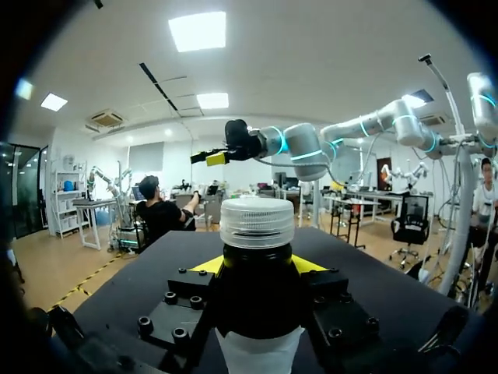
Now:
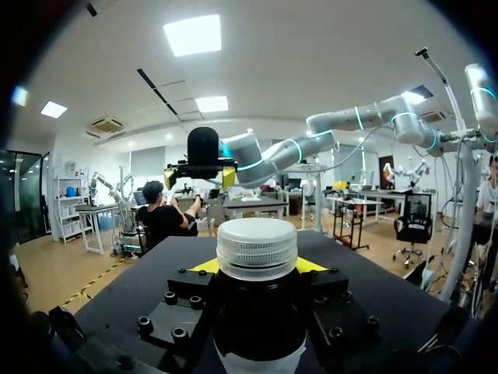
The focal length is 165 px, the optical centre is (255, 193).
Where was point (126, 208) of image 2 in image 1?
[124, 203]
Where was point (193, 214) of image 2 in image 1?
[191, 210]
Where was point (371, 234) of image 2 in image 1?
[368, 235]
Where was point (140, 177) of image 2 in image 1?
[138, 172]
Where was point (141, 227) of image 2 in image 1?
[138, 222]
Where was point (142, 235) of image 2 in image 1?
[140, 230]
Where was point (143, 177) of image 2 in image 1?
[141, 172]
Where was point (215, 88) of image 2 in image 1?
[217, 85]
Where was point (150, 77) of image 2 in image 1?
[152, 72]
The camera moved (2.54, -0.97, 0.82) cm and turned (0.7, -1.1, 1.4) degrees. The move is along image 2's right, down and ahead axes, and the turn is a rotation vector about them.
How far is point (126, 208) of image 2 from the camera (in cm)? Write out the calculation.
Same point in image 1: (124, 203)
Lens distortion: too large to triangulate
Estimated depth ≈ 222.1 cm
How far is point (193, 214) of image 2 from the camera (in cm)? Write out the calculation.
Same point in image 1: (191, 210)
Lens distortion: small
Without the rotation = (191, 210) rotated by (-0.7, 1.1, -1.4) degrees = (195, 213)
Disparity in x = 195 - 193 = 2 px, too small to triangulate
Estimated depth ≈ 214.5 cm
